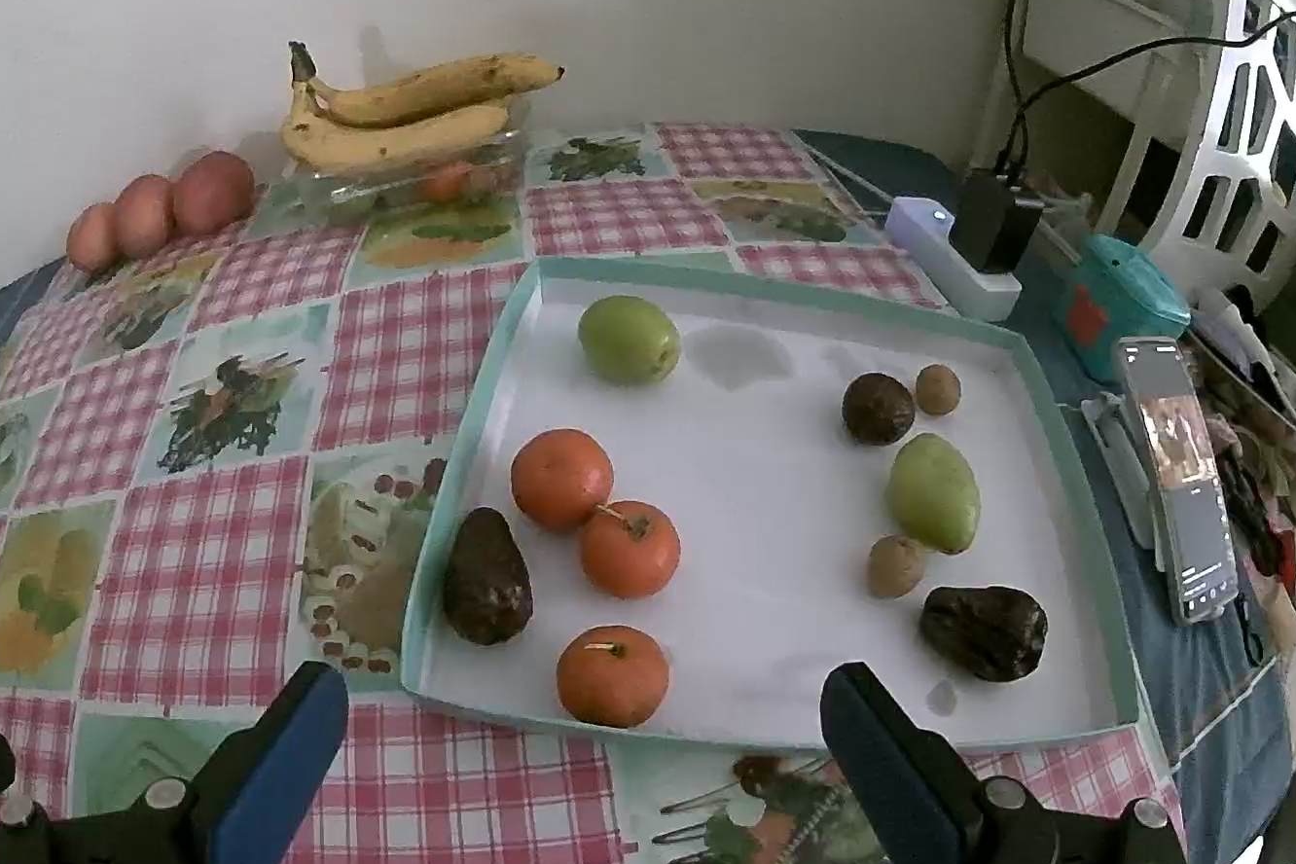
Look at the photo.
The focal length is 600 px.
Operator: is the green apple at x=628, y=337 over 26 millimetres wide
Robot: yes
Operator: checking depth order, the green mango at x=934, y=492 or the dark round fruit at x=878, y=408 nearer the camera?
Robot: the green mango
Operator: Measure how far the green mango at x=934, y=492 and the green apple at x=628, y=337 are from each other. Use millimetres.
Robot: approx. 148 millimetres
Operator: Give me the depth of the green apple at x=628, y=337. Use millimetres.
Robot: approx. 260 millimetres
